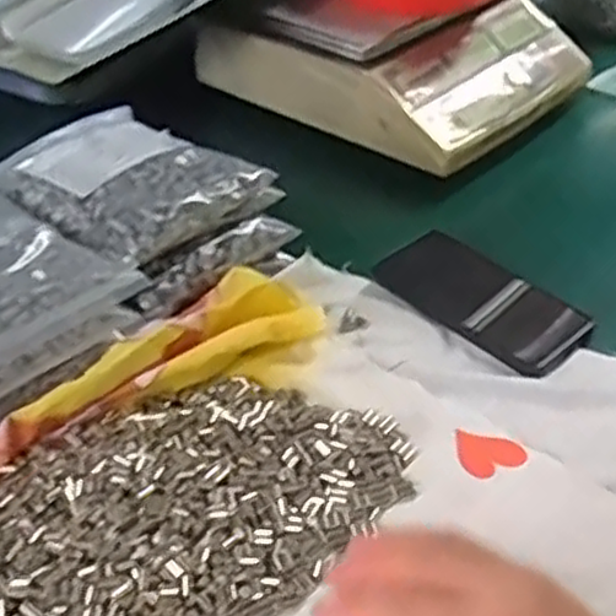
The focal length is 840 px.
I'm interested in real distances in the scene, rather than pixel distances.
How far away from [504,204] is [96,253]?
38.7 centimetres

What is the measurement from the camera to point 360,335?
61.1cm

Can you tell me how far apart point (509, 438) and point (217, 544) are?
0.193 m

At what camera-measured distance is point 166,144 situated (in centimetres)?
64.7

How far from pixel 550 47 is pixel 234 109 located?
33.2 cm

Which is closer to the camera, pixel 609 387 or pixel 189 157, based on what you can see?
pixel 609 387

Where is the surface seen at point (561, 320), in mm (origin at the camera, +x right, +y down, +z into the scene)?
(184, 9, 600)

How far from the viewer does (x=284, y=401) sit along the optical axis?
559 mm

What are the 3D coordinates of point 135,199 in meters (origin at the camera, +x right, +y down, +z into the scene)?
(-0.114, -0.071, 0.596)

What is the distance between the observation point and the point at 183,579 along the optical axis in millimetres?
448

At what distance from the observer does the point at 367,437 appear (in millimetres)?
528

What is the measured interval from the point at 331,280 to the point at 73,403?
22.5 centimetres

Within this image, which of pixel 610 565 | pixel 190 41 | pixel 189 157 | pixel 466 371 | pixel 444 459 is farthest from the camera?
pixel 190 41

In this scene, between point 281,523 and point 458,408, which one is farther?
point 458,408

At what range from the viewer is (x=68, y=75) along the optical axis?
0.923 m

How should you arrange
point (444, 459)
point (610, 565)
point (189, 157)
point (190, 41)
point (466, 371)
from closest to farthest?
point (610, 565) < point (444, 459) < point (466, 371) < point (189, 157) < point (190, 41)

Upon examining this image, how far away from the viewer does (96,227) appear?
0.586 meters

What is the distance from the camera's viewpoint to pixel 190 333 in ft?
1.884

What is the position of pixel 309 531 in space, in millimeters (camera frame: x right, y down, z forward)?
(1, 128, 477)

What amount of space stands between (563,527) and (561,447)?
2.43 inches

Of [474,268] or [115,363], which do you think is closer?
[115,363]

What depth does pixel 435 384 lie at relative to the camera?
56.5cm

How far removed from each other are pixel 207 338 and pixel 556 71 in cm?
50.2
